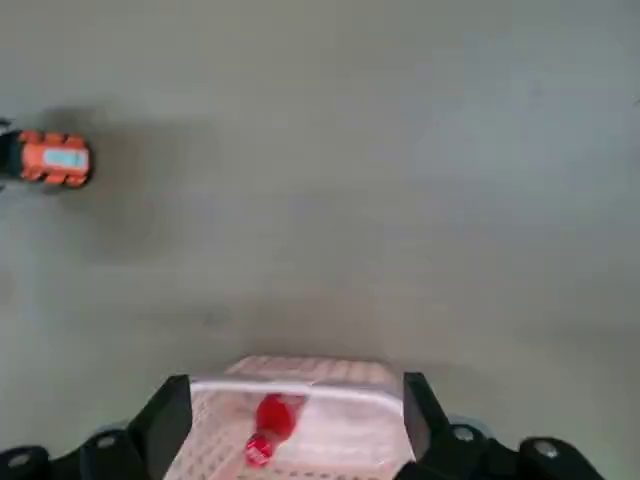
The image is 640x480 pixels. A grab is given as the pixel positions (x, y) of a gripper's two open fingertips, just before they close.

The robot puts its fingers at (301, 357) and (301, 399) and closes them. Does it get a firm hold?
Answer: Yes

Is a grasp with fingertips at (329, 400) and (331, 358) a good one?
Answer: Yes

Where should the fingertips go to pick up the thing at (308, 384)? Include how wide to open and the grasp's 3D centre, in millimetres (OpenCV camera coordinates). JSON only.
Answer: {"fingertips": [[306, 405], [317, 353]], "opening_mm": 60, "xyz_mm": [-10, 149, 417]}

